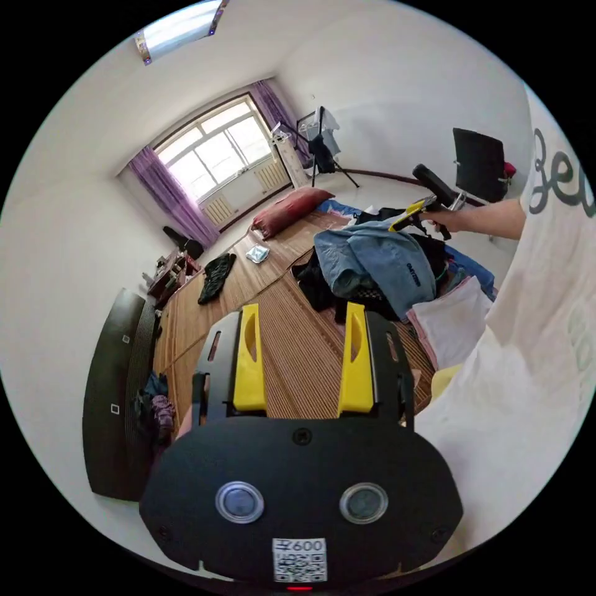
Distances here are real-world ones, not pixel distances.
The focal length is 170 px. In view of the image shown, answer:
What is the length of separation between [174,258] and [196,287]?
3.550ft

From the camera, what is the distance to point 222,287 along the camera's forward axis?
1323mm

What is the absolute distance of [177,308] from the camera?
1.529 metres

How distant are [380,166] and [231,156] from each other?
319.5 centimetres

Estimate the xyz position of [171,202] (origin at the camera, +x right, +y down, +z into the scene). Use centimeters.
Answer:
(-282.0, -222.9, 281.6)

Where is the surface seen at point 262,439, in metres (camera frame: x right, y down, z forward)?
(-0.012, 0.043, 0.046)

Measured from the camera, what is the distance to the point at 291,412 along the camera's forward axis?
24.25 inches

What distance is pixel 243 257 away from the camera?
4.745ft

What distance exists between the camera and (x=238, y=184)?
11.078 feet

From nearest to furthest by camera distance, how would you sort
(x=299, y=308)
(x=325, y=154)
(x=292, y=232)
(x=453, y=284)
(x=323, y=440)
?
(x=323, y=440)
(x=453, y=284)
(x=299, y=308)
(x=292, y=232)
(x=325, y=154)

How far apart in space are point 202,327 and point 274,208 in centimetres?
112.6

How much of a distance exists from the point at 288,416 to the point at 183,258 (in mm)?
2751

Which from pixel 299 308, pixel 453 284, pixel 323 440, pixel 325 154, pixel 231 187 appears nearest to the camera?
pixel 323 440

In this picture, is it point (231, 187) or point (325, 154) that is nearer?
point (325, 154)

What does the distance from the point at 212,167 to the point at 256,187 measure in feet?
3.837

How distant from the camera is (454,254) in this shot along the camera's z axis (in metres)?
0.548

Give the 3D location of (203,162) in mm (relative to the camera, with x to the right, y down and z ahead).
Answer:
(-2172, -3160, 2799)

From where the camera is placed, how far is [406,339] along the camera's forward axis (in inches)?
21.06

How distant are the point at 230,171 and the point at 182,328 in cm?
384.7

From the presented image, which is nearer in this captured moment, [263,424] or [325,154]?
[263,424]

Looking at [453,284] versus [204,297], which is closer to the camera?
[453,284]

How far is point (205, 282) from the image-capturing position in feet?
4.780

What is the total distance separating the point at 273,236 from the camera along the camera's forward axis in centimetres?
137.5
